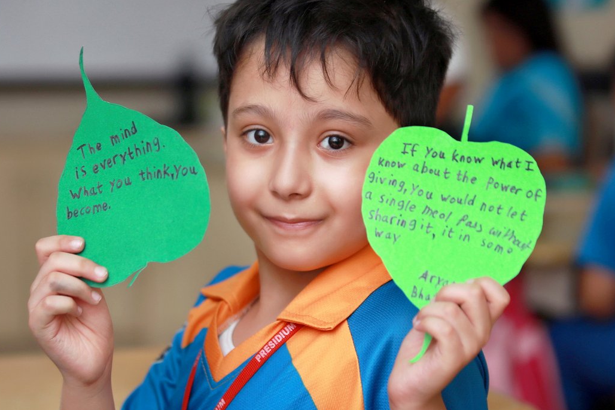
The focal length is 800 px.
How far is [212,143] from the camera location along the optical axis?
3412mm

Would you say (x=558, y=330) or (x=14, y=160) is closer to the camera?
(x=558, y=330)

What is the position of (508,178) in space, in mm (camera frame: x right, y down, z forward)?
(168, -22, 672)

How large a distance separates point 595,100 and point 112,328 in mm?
3870

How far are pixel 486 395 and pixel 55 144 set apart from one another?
2928 mm

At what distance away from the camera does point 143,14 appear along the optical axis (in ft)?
12.4

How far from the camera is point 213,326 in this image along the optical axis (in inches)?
36.7

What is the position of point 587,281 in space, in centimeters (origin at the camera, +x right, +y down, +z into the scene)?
(79, 22, 226)

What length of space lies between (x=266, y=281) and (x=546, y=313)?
1.88 m

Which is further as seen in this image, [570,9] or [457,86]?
[570,9]

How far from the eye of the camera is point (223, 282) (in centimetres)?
102

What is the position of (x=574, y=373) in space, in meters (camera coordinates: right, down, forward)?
(0.75, 0.48, 2.26)

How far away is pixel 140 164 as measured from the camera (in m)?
0.74

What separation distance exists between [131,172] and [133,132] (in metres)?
0.04

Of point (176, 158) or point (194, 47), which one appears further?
point (194, 47)

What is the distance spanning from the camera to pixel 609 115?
4.19 metres

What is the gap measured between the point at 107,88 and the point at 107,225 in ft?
10.5

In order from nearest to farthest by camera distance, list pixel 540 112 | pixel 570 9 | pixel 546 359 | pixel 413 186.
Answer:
1. pixel 413 186
2. pixel 546 359
3. pixel 540 112
4. pixel 570 9

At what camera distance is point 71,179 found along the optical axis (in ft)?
2.47

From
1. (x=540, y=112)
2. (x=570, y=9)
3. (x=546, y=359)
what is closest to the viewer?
(x=546, y=359)

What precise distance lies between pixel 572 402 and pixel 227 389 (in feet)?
5.68

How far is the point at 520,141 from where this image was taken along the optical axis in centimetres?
334

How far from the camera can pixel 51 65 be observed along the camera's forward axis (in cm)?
370
